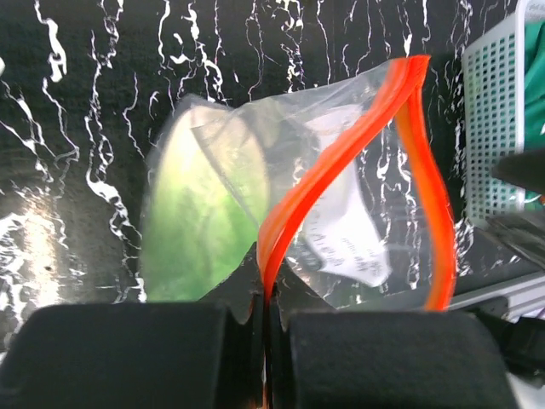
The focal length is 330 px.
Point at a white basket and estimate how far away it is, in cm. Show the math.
Location: (492, 61)
Edges: (482, 225), (505, 19)
Size in the image = √((505 - 482)² + (225 - 19)²) = 207 px
Real size ≈ 28.3 cm
Depth = focal length × real size / size in the image = 330 × 28.3 / 207 = 45.1 cm
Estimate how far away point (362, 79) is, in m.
0.434
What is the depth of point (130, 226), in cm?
32.8
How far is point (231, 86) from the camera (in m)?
0.361
